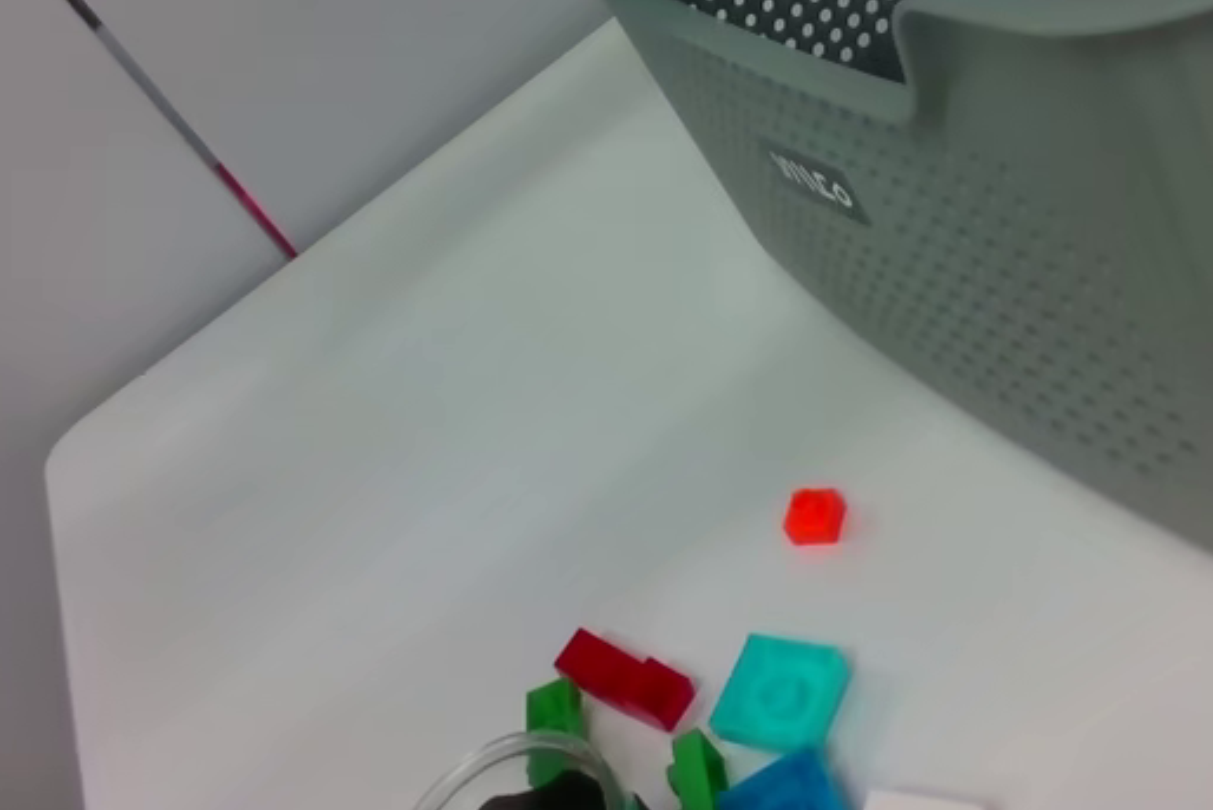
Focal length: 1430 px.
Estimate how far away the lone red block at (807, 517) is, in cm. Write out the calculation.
True size ≈ 2.0 cm
Opposite edges: (784, 517), (846, 517)
Size in pixels = 846 - 784 = 62 px
Distance from the camera = focal length × true size / size in pixels = 1430 × 2.0 / 62 = 46.1 cm
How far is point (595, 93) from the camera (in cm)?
80.1
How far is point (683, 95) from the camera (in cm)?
50.6
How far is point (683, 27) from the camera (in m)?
0.415
